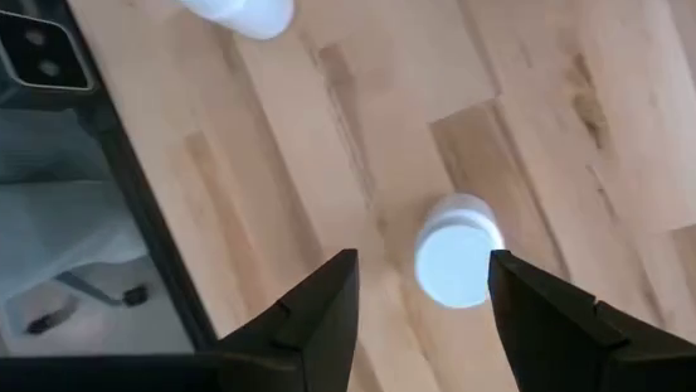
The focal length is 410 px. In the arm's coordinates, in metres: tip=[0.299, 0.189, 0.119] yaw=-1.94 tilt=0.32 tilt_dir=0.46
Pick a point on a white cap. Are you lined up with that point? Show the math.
White cap: at (461, 236)
Going straight down, the gripper lands at: (451, 220)
Offset right in the picture ≈ 0.004 m
Offset up in the picture ≈ -0.005 m
Picture right, in the arm's axes = (cos(yaw), sin(yaw)) = (cos(-1.94), sin(-1.94)) = (-0.361, -0.933)
Picture up, in the arm's axes = (-sin(yaw), cos(yaw)) = (0.933, -0.361)
Move = offset right × picture right + offset up × picture up = 0.004 × (-0.361, -0.933) + (-0.005) × (0.933, -0.361) = (-0.006, -0.002) m
Goal = tip + move = (0.299, 0.189) + (-0.006, -0.002) = (0.293, 0.187) m
Distance to move = √((-0.006)² + (-0.002)²) = 0.006 m
Lined up (within 0.02 m)? 0.006 < 0.02, so yes
